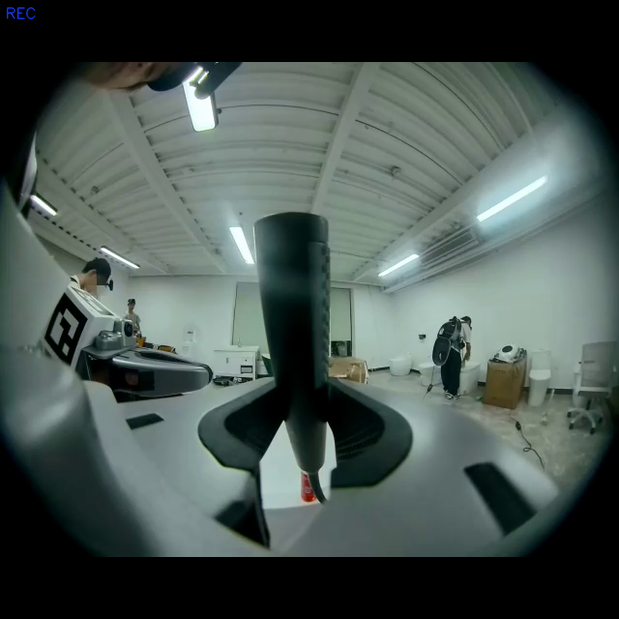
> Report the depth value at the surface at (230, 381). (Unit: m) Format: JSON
{"result_m": 2.92}
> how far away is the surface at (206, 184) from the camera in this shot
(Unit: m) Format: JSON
{"result_m": 1.30}
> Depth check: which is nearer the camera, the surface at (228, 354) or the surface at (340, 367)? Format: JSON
{"result": "surface at (340, 367)"}
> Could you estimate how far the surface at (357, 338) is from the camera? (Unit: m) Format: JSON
{"result_m": 4.25}
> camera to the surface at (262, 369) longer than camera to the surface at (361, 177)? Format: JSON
{"result": true}
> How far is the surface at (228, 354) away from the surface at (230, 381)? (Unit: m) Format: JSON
{"result_m": 0.66}
